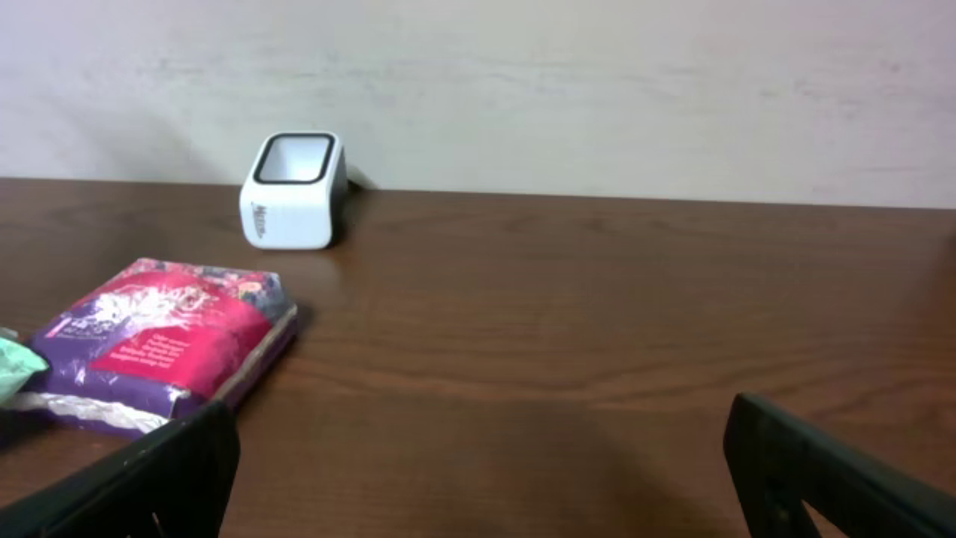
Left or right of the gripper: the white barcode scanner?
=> Left.
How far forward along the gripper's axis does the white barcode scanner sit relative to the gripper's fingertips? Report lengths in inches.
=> ~14.6 inches.
